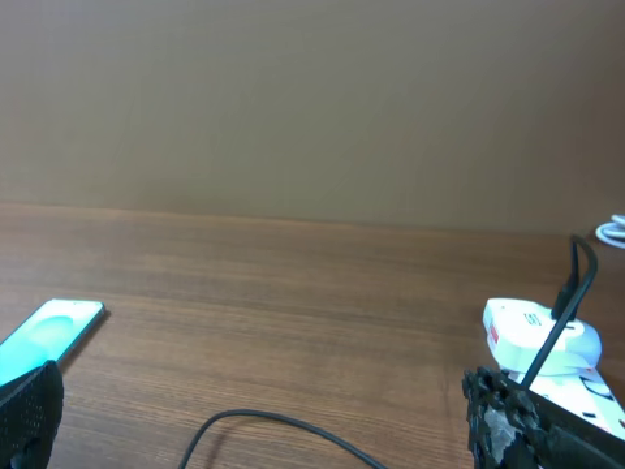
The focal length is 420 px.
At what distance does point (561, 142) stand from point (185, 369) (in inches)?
20.92

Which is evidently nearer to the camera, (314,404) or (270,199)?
(314,404)

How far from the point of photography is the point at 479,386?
0.315 feet

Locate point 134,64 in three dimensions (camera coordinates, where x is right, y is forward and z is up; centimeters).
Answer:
(-25.2, 57.3, 24.2)

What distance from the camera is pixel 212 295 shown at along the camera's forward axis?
457mm

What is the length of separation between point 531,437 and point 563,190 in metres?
0.604

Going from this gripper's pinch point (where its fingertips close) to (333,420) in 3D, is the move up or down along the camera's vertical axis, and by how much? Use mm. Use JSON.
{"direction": "down", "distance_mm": 103}

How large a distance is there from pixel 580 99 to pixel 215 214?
50.8 cm

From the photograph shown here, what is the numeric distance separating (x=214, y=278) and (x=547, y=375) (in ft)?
1.092

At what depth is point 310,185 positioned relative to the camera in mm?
627

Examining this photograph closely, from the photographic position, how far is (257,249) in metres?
0.557

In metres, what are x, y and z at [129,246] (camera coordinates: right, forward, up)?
(-0.250, 0.553, -0.017)

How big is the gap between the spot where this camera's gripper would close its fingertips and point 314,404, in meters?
0.253

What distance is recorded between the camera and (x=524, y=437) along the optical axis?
0.080 meters

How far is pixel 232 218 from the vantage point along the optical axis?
650mm

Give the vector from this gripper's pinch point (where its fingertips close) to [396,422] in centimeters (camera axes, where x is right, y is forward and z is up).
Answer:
(7.1, 22.4, -10.4)

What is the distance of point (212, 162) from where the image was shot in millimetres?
625

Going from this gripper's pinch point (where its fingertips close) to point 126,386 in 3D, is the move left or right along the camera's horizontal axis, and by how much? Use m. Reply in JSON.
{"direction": "left", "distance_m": 0.142}

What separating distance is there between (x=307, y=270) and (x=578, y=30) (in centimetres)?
41.6

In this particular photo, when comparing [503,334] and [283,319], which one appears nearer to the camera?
[503,334]

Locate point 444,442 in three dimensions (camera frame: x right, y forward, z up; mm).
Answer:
(91, 305, -145)

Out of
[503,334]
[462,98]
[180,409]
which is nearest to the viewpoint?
[180,409]

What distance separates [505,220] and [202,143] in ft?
1.471

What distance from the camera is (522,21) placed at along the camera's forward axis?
517 millimetres

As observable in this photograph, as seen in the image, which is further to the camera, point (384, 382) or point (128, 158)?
point (128, 158)

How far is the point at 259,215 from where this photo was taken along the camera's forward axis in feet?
2.153

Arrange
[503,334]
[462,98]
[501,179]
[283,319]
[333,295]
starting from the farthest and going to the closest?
1. [501,179]
2. [462,98]
3. [333,295]
4. [283,319]
5. [503,334]
